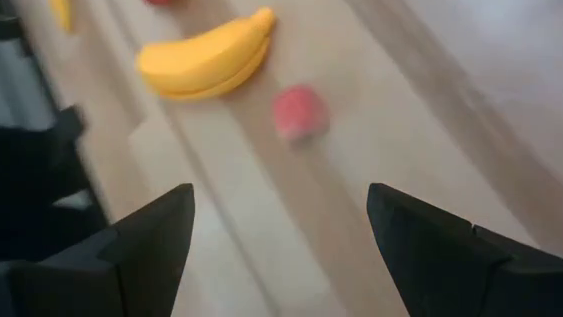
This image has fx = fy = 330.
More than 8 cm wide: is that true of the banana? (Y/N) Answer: N
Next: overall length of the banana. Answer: ~7.9 cm
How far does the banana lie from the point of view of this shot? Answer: ~17.3 cm
